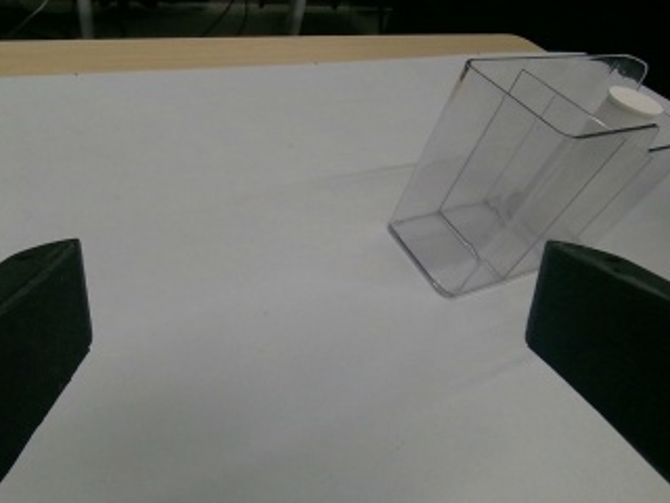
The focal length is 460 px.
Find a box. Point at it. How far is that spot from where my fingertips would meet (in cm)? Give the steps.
Where the fingertips would meet: at (317, 282), depth ≈ 11.4 cm
Box: at (534, 172), depth ≈ 18.5 cm
Ahead = object depth - fingertip depth = 18.5 - 11.4 = 7.1 cm
Right of the fingertips ≈ 9.5 cm
Down from the fingertips ≈ -4.0 cm
Distance = sqrt(ahead^2 + right^2 + down^2) = sqrt(7.1^2 + 9.5^2 + (-4.0)^2) = 12.5 cm
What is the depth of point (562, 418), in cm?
20.4
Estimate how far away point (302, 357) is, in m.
0.202
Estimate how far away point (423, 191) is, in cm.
23.9
